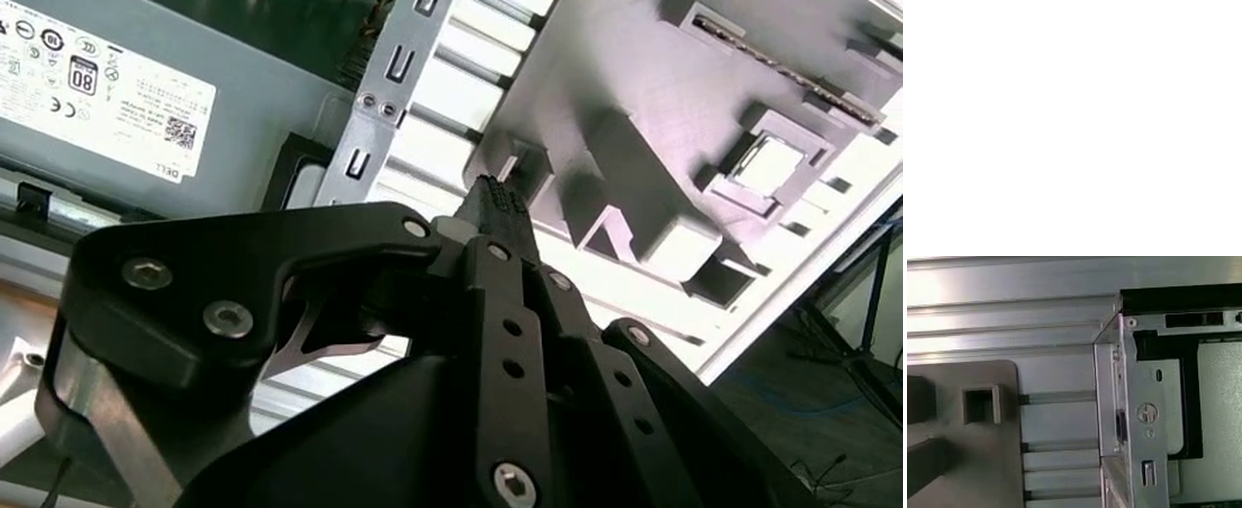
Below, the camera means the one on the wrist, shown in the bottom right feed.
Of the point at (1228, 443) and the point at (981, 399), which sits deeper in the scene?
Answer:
point at (981, 399)
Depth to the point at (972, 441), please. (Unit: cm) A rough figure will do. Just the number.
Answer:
36
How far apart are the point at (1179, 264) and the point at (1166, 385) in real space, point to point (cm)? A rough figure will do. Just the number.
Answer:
21
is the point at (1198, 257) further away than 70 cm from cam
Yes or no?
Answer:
no
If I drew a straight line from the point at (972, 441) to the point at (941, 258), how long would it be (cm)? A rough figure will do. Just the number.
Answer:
16
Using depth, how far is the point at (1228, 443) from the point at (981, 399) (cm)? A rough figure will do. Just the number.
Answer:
20
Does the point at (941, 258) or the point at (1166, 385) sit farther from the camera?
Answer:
point at (941, 258)
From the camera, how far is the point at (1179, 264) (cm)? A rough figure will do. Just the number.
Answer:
38
